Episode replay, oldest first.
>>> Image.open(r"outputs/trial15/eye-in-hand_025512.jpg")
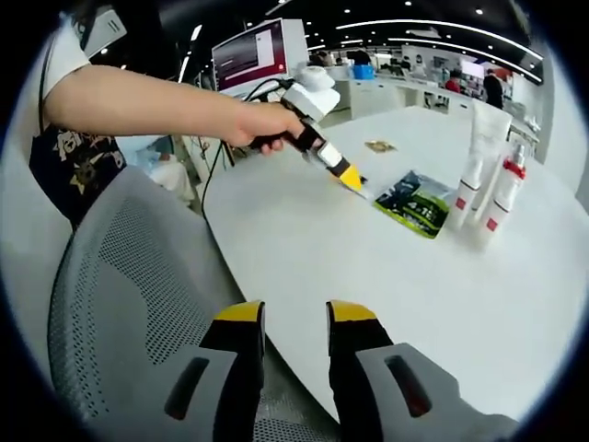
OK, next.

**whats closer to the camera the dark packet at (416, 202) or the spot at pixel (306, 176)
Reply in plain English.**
In the comparison between the dark packet at (416, 202) and the spot at pixel (306, 176), the closer to the camera is the dark packet at (416, 202).

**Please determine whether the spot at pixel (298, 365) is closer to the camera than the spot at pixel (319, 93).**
yes

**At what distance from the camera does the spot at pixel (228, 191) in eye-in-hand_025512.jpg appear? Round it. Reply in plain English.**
From the lens, the spot at pixel (228, 191) in eye-in-hand_025512.jpg is about 16 inches away.

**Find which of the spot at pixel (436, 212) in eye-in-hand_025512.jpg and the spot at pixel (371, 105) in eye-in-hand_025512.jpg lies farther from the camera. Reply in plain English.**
Seen from the camera, of the spot at pixel (436, 212) in eye-in-hand_025512.jpg and the spot at pixel (371, 105) in eye-in-hand_025512.jpg the further one is the spot at pixel (371, 105) in eye-in-hand_025512.jpg.

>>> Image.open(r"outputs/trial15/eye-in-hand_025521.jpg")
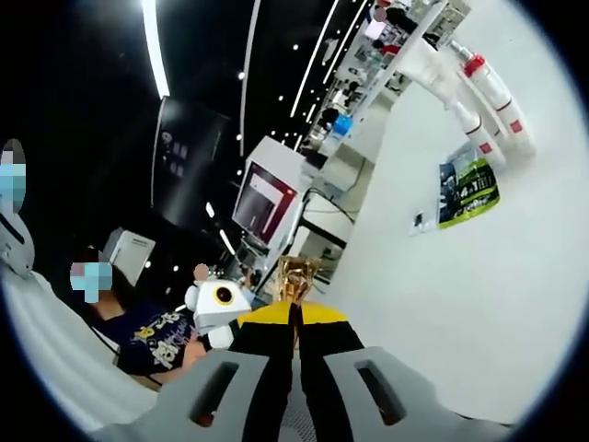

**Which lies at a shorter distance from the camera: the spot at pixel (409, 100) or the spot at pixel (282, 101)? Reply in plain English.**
For the spot at pixel (409, 100) versus the spot at pixel (282, 101), closer to the camera is the spot at pixel (409, 100).

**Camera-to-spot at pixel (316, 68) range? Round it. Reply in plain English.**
The spot at pixel (316, 68) sits 171 inches from the camera.

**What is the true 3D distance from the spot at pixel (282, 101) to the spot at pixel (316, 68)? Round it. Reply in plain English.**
The estimated distance from the spot at pixel (316, 68) to the spot at pixel (282, 101) is 61 inches.

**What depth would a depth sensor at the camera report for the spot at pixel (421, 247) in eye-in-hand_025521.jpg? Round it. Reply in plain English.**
Relative to the camera, the spot at pixel (421, 247) in eye-in-hand_025521.jpg sits at a depth of 10 inches.

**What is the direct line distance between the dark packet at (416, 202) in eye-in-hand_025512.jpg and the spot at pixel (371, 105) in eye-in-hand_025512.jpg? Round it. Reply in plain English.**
The distance of the dark packet at (416, 202) in eye-in-hand_025512.jpg from the spot at pixel (371, 105) in eye-in-hand_025512.jpg is about 110 inches.

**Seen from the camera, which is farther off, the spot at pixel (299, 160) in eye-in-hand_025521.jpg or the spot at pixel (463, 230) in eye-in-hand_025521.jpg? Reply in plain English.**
As for the spot at pixel (299, 160) in eye-in-hand_025521.jpg and the spot at pixel (463, 230) in eye-in-hand_025521.jpg, the farther away is the spot at pixel (299, 160) in eye-in-hand_025521.jpg.

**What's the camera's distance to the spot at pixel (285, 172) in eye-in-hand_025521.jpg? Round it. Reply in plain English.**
From where the picture was taken, the spot at pixel (285, 172) in eye-in-hand_025521.jpg is about 179 inches away.

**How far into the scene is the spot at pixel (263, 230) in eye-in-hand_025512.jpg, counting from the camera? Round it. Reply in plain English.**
Relative to the camera, the spot at pixel (263, 230) in eye-in-hand_025512.jpg sits at a depth of 12 inches.

